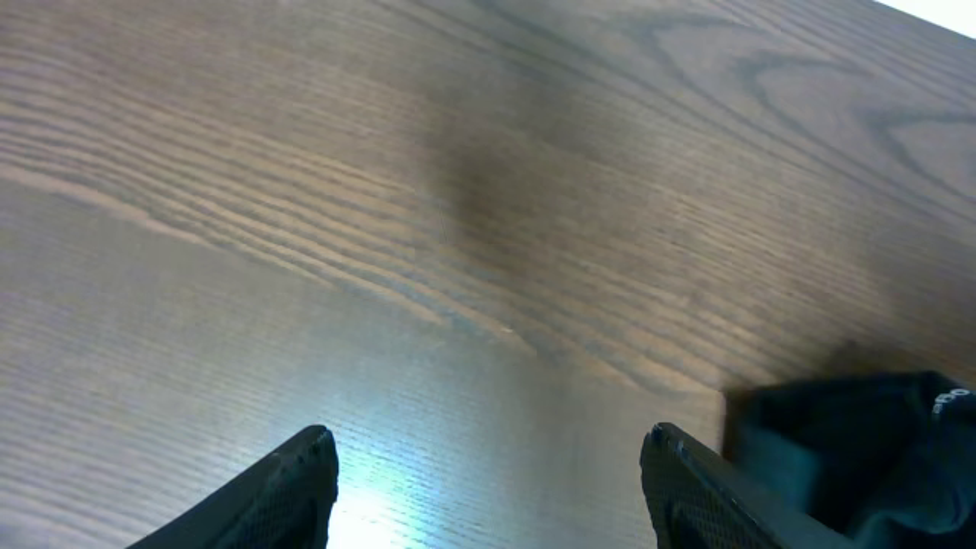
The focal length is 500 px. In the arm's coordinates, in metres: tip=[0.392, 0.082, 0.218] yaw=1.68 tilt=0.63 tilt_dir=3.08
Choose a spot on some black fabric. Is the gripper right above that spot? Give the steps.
Black fabric: at (859, 443)
Where the gripper would land: (445, 384)
Error right in the image ≈ 0.244 m
Error up in the image ≈ -0.031 m
Image right, in the arm's axes = (cos(yaw), sin(yaw)) = (cos(1.68), sin(1.68)) = (-0.109, 0.994)
Image up, in the arm's axes = (-sin(yaw), cos(yaw)) = (-0.994, -0.109)
Move = error right × image right + error up × image up = 0.244 × (-0.109, 0.994) + (-0.031) × (-0.994, -0.109) = (0.004, 0.246) m
New position = tip + move = (0.392, 0.082) + (0.004, 0.246) = (0.396, 0.328) m
Length of the move = √(0.004² + 0.246²) = 0.246 m
Lined up (within 0.02 m)? 0.246 ≥ 0.02, so no
